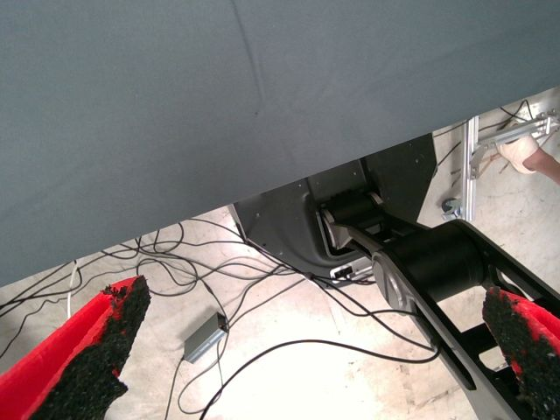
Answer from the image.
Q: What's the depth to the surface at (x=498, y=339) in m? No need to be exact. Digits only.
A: 0.09
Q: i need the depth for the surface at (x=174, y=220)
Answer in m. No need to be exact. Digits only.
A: 0.29
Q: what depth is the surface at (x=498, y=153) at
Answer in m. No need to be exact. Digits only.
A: 1.40
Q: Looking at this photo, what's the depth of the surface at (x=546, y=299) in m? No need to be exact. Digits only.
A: 0.44
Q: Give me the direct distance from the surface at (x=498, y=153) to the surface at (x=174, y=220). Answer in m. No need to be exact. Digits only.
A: 1.50
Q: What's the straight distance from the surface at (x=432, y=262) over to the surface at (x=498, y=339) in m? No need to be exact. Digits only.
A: 0.51
